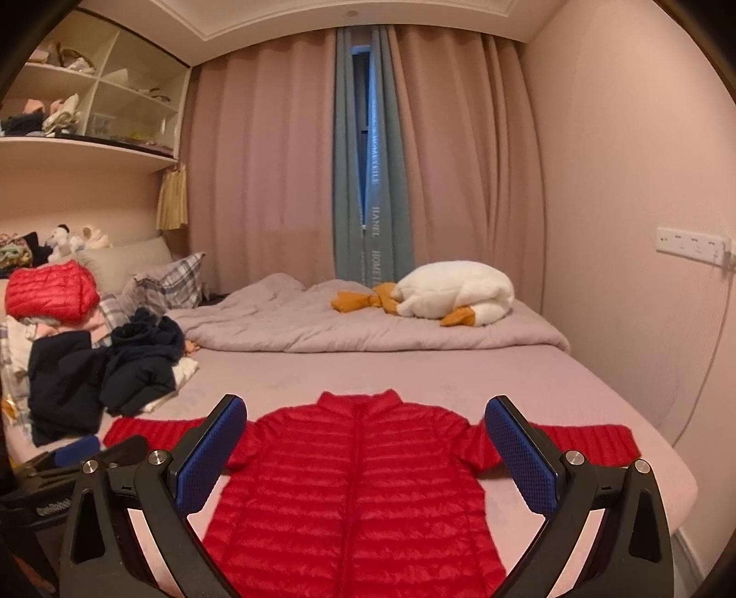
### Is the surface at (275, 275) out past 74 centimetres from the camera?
yes

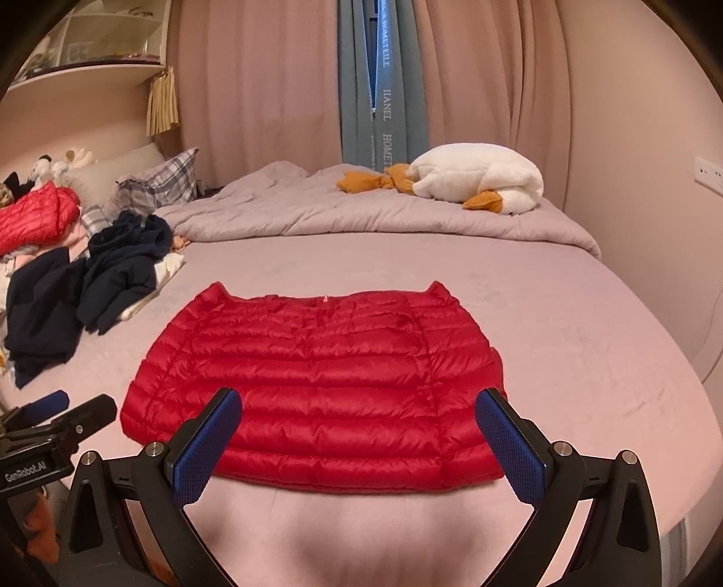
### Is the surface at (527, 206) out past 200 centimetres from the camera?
no

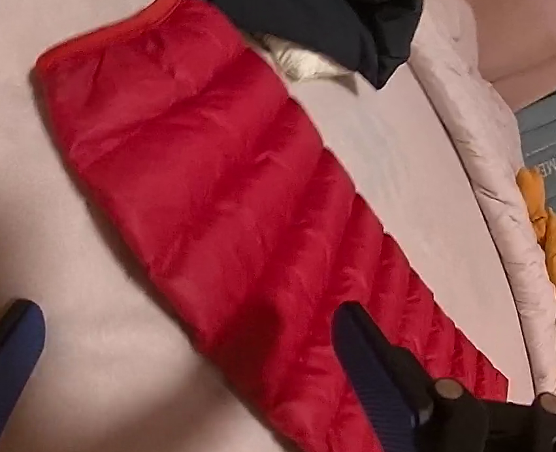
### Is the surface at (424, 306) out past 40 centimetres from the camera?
no

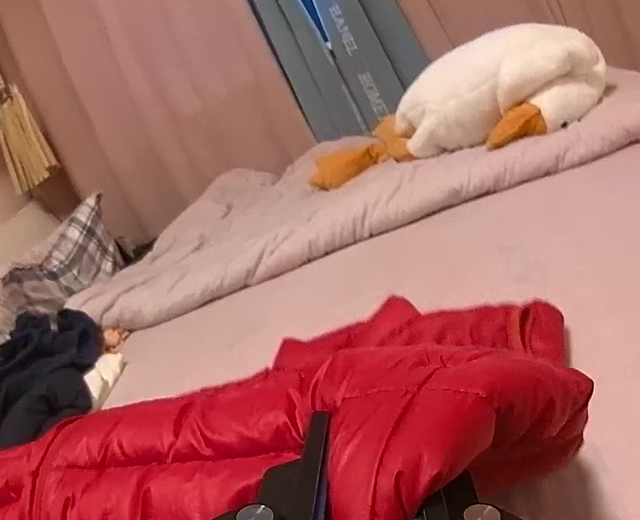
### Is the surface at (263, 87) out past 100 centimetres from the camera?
yes

